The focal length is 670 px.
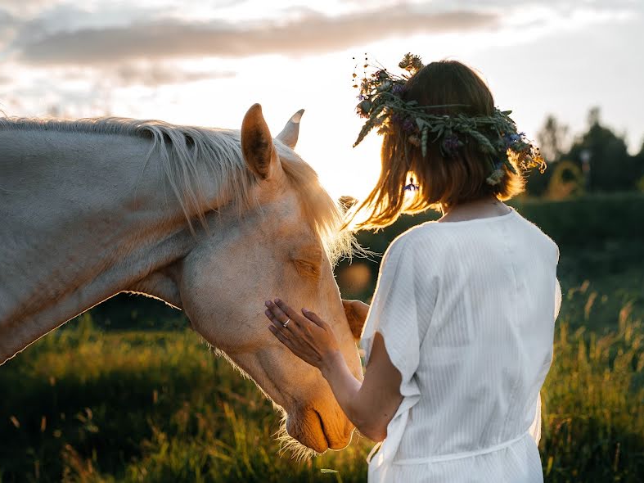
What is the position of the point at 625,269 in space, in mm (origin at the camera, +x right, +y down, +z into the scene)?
(6889, 640, 15337)

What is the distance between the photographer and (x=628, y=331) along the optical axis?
5.46 metres

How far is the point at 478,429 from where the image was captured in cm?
181

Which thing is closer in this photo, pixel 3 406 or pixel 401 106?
pixel 401 106

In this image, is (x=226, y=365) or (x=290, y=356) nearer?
(x=290, y=356)

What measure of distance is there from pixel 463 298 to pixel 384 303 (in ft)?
0.67

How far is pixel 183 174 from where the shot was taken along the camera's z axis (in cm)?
220

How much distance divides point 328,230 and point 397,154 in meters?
0.51

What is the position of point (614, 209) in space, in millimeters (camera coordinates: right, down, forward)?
(7950, -878, 18339)

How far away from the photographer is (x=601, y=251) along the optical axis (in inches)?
660

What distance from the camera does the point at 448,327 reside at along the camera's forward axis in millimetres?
1759

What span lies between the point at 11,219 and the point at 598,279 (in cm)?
1424

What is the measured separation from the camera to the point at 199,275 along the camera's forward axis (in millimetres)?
2250

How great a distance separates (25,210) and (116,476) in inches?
122

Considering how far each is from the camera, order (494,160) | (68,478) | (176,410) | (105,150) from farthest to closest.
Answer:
(176,410) > (68,478) > (105,150) > (494,160)

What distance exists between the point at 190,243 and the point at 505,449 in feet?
3.92

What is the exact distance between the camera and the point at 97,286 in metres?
2.29

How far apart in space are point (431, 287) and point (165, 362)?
532 centimetres

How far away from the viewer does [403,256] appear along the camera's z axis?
174cm

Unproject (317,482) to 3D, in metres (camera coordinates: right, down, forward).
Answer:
(-0.02, 1.44, 4.02)

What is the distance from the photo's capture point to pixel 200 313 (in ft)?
7.46

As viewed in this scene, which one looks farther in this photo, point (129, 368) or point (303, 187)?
point (129, 368)

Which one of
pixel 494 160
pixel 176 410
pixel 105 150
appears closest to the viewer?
pixel 494 160
